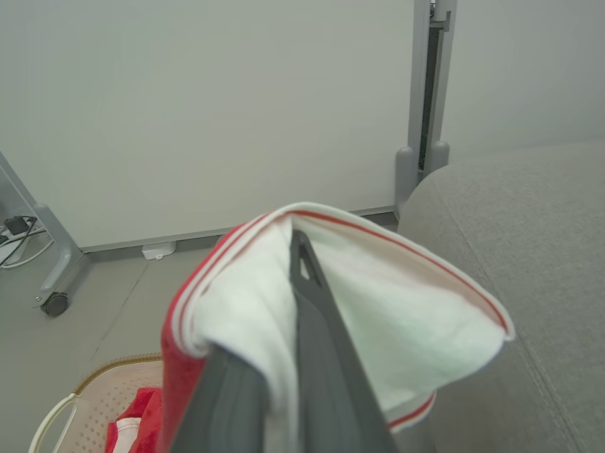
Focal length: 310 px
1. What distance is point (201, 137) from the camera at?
0.691 m
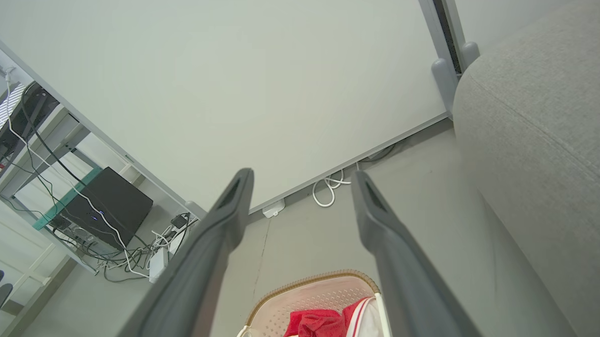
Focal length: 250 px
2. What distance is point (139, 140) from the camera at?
0.802 m
